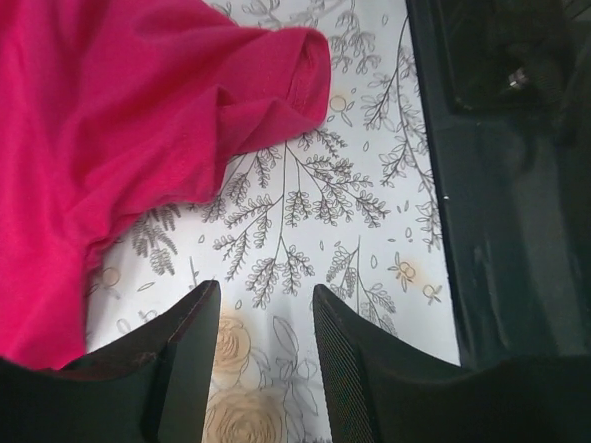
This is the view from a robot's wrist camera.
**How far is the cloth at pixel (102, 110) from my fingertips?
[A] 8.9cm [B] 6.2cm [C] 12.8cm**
C

